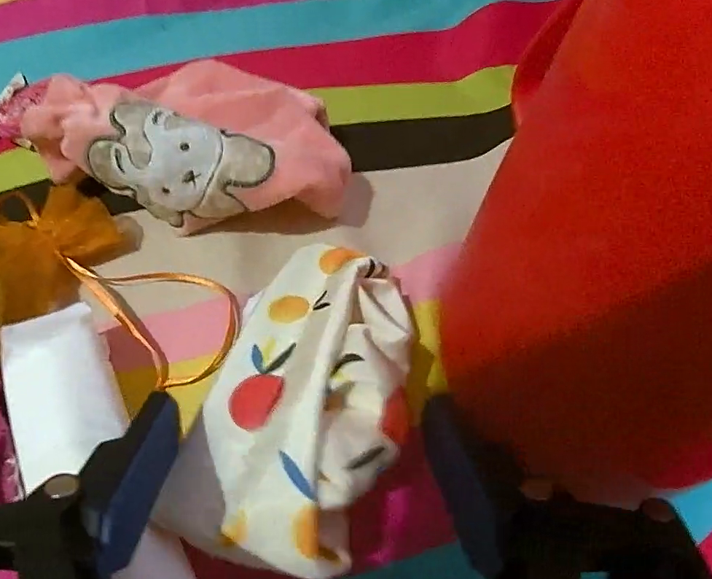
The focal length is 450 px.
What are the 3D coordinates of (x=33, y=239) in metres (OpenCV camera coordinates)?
(-0.133, -0.021, 0.151)

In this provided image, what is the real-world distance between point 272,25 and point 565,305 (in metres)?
0.321

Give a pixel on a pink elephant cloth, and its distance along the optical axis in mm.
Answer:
(186, 154), 155 mm

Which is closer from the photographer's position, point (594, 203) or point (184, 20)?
point (594, 203)

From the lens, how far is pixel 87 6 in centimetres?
26.6

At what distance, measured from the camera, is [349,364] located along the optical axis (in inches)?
4.52

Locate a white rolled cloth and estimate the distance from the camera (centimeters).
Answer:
(63, 380), 11.5 centimeters

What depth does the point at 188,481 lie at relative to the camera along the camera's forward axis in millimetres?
101

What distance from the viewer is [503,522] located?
0.228 ft

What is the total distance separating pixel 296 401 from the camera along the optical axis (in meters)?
0.107

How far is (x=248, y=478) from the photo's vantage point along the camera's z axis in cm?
9.7

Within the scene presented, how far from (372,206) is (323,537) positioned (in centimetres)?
15.2

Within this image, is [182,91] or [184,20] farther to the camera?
[184,20]

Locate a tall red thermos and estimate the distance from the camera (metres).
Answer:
[682,205], 0.062 metres

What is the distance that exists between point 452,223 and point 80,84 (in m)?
0.186

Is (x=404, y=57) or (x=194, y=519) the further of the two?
(x=404, y=57)

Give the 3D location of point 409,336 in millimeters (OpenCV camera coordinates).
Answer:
(16, 14, 135)

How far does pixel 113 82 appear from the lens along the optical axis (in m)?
0.262

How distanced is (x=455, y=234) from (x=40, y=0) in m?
0.378

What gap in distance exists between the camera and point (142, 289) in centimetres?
17.0

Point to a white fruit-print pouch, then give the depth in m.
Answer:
(318, 402), 0.106 m
